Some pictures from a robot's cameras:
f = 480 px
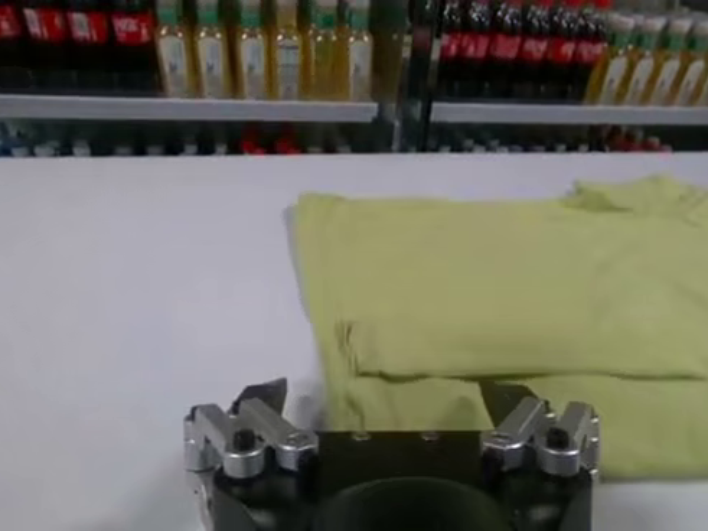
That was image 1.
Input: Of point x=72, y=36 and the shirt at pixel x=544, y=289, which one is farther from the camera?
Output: point x=72, y=36
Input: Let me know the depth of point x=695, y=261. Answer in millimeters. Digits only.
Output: 392
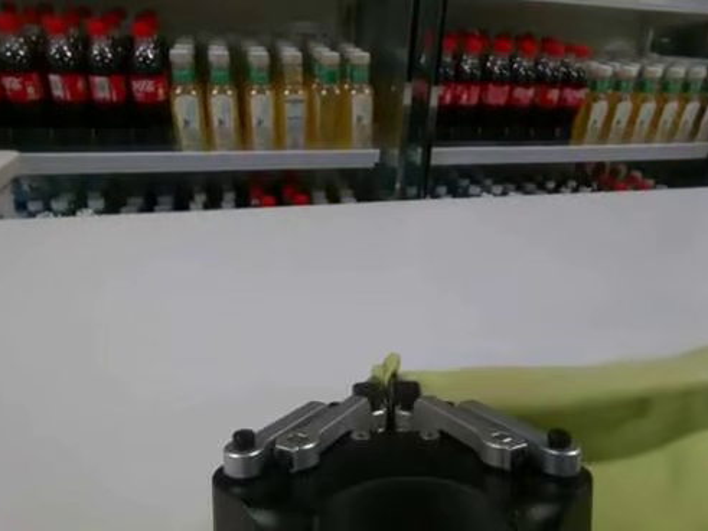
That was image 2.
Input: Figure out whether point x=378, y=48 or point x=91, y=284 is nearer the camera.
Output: point x=91, y=284
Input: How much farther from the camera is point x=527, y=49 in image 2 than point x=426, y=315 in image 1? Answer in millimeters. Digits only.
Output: 789
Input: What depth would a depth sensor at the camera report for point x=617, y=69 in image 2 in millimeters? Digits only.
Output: 1168
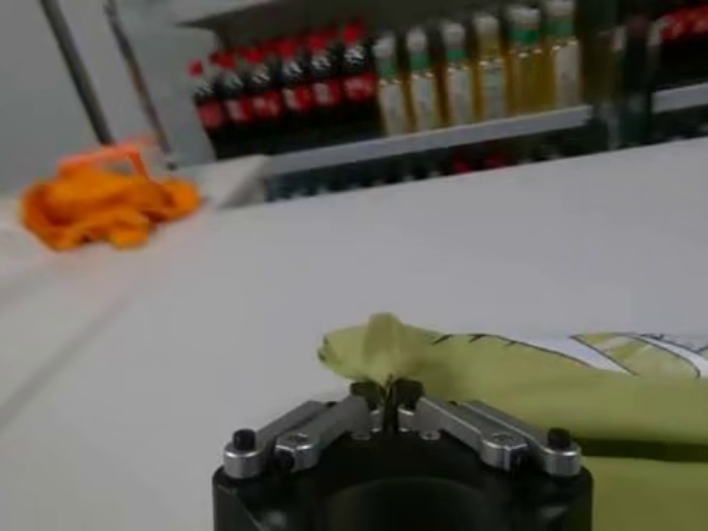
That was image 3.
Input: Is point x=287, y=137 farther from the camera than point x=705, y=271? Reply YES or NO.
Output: YES
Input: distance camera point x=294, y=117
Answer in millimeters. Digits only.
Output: 1080
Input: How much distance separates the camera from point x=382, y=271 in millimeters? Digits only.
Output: 415
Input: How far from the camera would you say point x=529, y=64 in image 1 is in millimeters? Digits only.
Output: 1063
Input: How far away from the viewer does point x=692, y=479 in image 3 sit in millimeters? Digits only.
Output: 203
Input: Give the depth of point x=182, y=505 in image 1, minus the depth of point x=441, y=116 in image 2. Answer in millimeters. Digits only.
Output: -915
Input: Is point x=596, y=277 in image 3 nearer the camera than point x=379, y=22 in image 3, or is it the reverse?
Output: point x=596, y=277 in image 3
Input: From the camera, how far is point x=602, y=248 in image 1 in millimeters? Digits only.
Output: 398
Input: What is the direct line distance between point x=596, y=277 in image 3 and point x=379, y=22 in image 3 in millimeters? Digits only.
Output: 1100
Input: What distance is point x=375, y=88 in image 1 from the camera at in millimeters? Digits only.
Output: 1004
